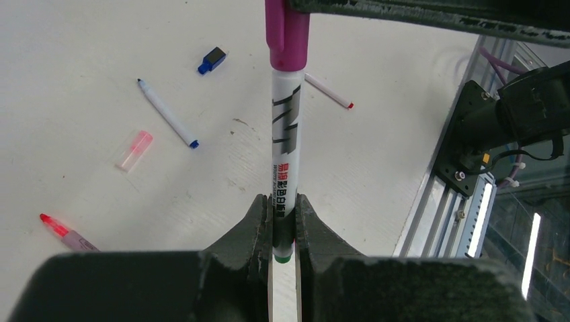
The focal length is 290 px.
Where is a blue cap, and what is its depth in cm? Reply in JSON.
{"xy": [211, 60], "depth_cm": 30.8}
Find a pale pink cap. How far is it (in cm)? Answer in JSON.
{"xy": [134, 149], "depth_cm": 26.9}
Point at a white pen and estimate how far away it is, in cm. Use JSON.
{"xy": [285, 148], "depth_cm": 9.7}
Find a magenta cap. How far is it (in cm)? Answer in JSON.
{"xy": [286, 40], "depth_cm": 7.7}
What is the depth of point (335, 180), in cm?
34.0
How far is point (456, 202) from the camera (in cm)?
40.9
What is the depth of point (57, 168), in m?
0.243
